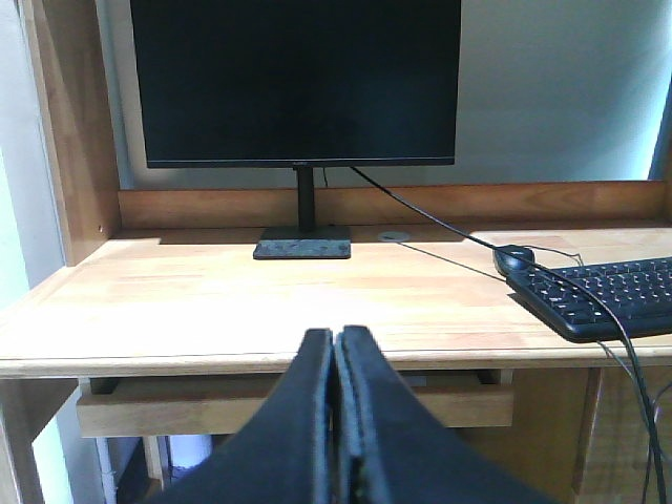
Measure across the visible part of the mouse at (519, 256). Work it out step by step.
Real size ≈ 6.2 cm
Endpoints: (495, 263), (534, 253)
Apparent size = sqrt((534 - 495)^2 + (263 - 253)^2) = 40 px
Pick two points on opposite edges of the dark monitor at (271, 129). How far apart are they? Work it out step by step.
Real size ≈ 53.0 cm
Endpoints: (143, 129), (455, 129)
Apparent size = 455 - 143 = 312 px
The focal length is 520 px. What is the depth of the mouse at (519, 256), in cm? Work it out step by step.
Distance = focal length * real size / apparent size = 520 * 6.2 / 40 = 80.6 cm
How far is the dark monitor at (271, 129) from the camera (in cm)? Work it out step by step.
Distance = focal length * real size / apparent size = 520 * 53.0 / 312 = 88.3 cm
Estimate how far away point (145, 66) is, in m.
0.863
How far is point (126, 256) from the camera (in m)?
0.925
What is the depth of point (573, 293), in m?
0.683
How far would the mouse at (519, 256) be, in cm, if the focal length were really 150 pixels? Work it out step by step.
Distance = focal length * real size / apparent size = 150 * 6.2 / 40 = 23.2 cm
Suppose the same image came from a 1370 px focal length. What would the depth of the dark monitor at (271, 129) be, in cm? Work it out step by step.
Distance = focal length * real size / apparent size = 1370 * 53.0 / 312 = 232.7 cm
